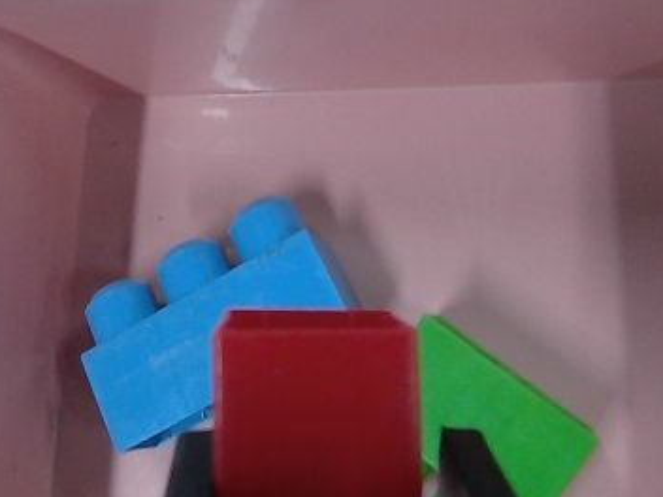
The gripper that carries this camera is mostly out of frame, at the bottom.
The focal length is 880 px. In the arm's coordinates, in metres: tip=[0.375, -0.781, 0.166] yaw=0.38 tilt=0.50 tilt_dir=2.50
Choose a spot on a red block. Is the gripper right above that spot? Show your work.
Red block: pixel (317, 386)
Going straight down, the gripper lands at: (328, 480)
Offset right in the image ≈ 0.005 m
Offset up in the image ≈ 0.015 m
Image right, in the arm's axes = (cos(yaw), sin(yaw)) = (cos(0.38), sin(0.38)) = (0.929, 0.371)
Image up, in the arm's axes = (-sin(yaw), cos(yaw)) = (-0.371, 0.929)
Move = offset right × image right + offset up × image up = 0.005 × (0.929, 0.371) + 0.015 × (-0.371, 0.929) = (-0.001, 0.016) m
Goal = tip + move = (0.375, -0.781) + (-0.001, 0.016) = (0.374, -0.765) m
Distance to move = √((-0.001)² + 0.016²) = 0.016 m
Lined up (within 0.02 m)? 0.016 < 0.02, so yes
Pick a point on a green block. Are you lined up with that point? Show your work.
Green block: pixel (543, 443)
Going straight down, the gripper lands at: (328, 480)
Offset right in the image ≈ 0.040 m
Offset up in the image ≈ 0.006 m
Image right, in the arm's axes = (cos(yaw), sin(yaw)) = (cos(0.38), sin(0.38)) = (0.929, 0.371)
Image up, in the arm's axes = (-sin(yaw), cos(yaw)) = (-0.371, 0.929)
Move = offset right × image right + offset up × image up = 0.040 × (0.929, 0.371) + 0.006 × (-0.371, 0.929) = (0.035, 0.020) m
Goal = tip + move = (0.375, -0.781) + (0.035, 0.020) = (0.410, -0.761) m
Distance to move = √(0.035² + 0.020²) = 0.040 m
Lined up (within 0.02 m)? 0.040 ≥ 0.02, so no
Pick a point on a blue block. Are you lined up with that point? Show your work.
Blue block: pixel (149, 368)
Going straight down, the gripper lands at: (328, 480)
Offset right in the image ≈ -0.089 m
Offset up in the image ≈ 0.033 m
Image right, in the arm's axes = (cos(yaw), sin(yaw)) = (cos(0.38), sin(0.38)) = (0.929, 0.371)
Image up, in the arm's axes = (-sin(yaw), cos(yaw)) = (-0.371, 0.929)
Move = offset right × image right + offset up × image up = -0.089 × (0.929, 0.371) + 0.033 × (-0.371, 0.929) = (-0.095, -0.002) m
Goal = tip + move = (0.375, -0.781) + (-0.095, -0.002) = (0.280, -0.783) m
Distance to move = √((-0.095)² + (-0.002)²) = 0.095 m
Lined up (within 0.02 m)? 0.095 ≥ 0.02, so no
